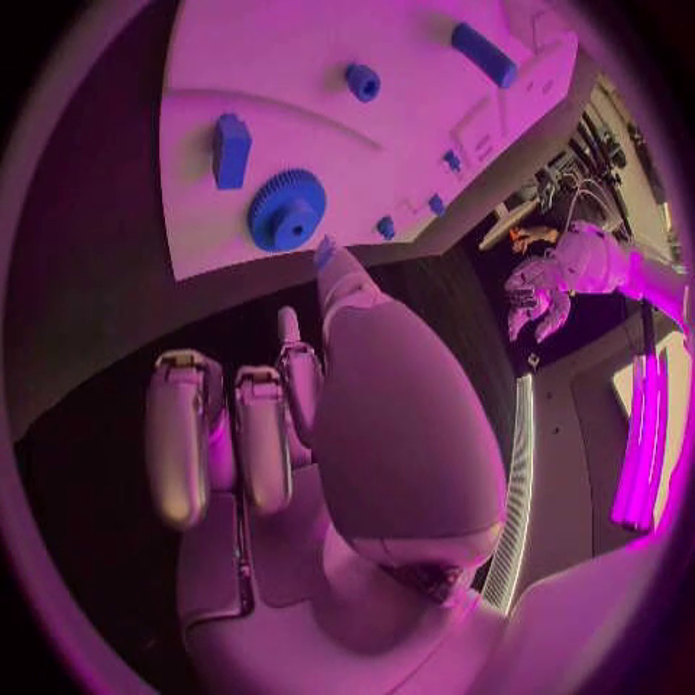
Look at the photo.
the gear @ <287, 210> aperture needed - 2 inches
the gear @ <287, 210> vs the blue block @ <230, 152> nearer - the blue block
